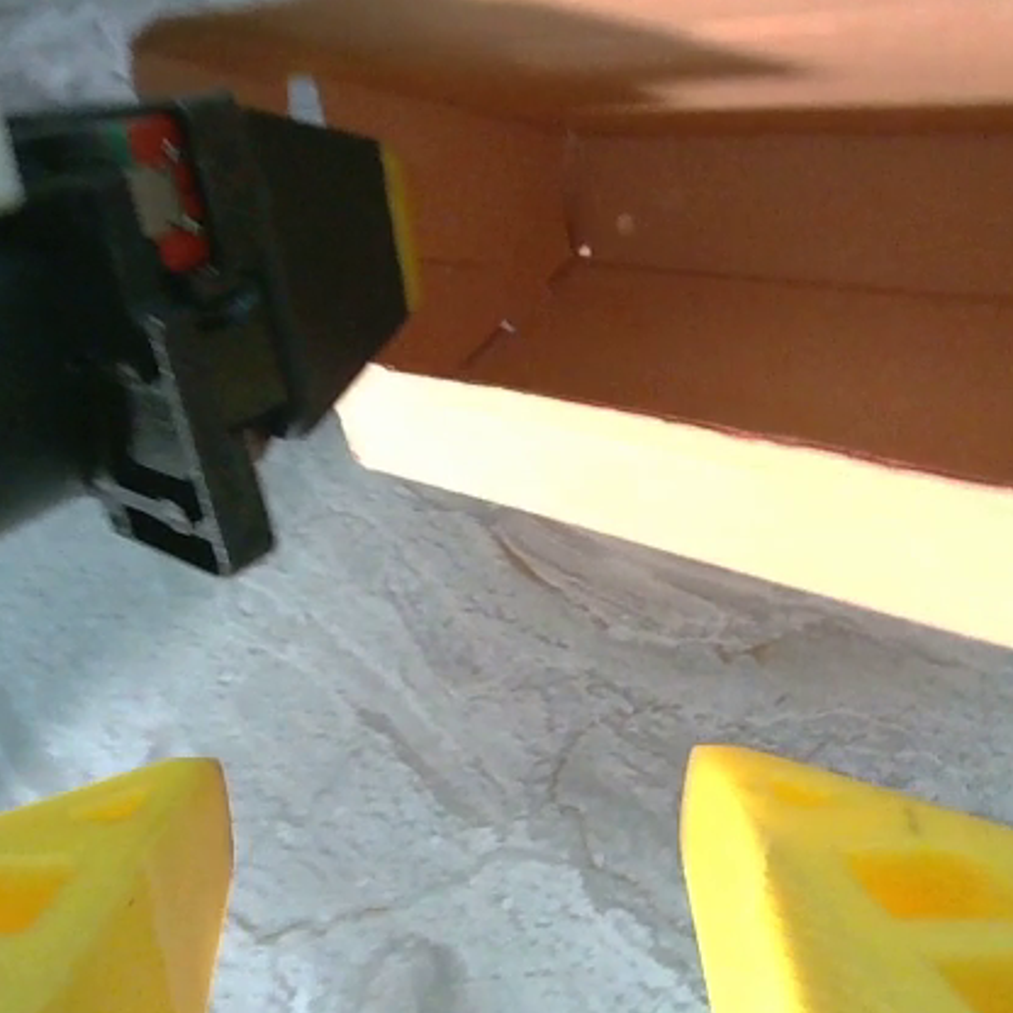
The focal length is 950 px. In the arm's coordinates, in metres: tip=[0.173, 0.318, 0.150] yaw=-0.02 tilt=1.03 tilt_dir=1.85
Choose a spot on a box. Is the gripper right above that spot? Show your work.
Box: pixel (809, 191)
Where the gripper would land: (744, 891)
Offset right in the picture ≈ 0.047 m
Offset up in the picture ≈ 0.156 m
Picture right, in the arm's axes = (cos(yaw), sin(yaw)) = (cos(-0.02), sin(-0.02)) = (1.000, -0.020)
Picture up, in the arm's axes = (-sin(yaw), cos(yaw)) = (0.020, 1.000)
Move = offset right × picture right + offset up × picture up = 0.047 × (1.000, -0.020) + 0.156 × (0.020, 1.000) = (0.050, 0.155) m
Target = tip + move = (0.173, 0.318) + (0.050, 0.155) = (0.223, 0.473) m
Distance to move = √(0.050² + 0.155²) = 0.163 m
Lined up (within 0.02 m)? 0.163 ≥ 0.02, so no
